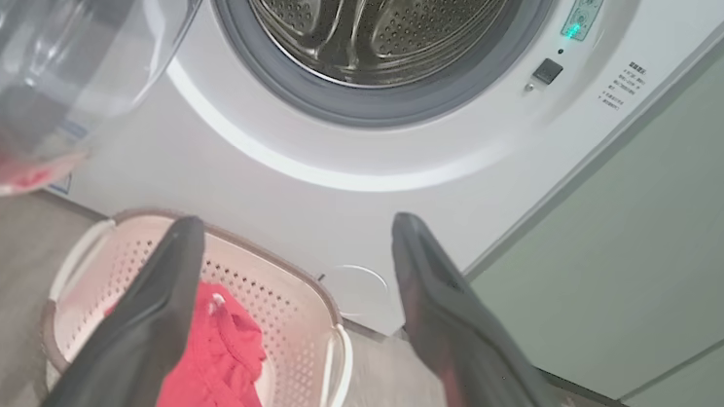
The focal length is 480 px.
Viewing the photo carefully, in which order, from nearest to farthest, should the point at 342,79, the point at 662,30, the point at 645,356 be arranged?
the point at 662,30
the point at 342,79
the point at 645,356

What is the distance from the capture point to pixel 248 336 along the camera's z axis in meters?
0.626

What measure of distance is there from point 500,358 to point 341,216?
56.6 centimetres

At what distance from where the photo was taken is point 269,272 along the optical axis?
1.997 ft

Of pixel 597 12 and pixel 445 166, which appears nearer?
pixel 597 12

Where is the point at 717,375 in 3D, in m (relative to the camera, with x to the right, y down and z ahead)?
(0.606, 0.294, 0.857)

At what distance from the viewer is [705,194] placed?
61.6 centimetres

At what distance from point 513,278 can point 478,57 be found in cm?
34.1

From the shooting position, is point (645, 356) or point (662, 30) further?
point (645, 356)

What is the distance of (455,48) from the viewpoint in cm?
53.7

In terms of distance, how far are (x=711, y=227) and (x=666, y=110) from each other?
8.09 inches

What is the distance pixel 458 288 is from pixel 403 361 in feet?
2.558

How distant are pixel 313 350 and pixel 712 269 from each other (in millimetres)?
561

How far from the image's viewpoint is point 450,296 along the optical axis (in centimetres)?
8.2

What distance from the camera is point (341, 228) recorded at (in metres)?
0.649

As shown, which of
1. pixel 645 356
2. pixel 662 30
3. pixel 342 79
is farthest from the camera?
pixel 645 356

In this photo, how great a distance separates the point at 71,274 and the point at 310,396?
291 millimetres

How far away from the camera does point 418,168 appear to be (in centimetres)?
60.4

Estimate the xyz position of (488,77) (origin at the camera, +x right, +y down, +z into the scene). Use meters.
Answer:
(0.136, -0.136, 0.532)

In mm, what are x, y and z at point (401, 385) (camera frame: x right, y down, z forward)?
(63, 294, 783)

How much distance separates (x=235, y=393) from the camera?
0.504 m

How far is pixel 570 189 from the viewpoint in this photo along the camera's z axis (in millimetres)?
620

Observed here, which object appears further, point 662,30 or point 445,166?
point 445,166
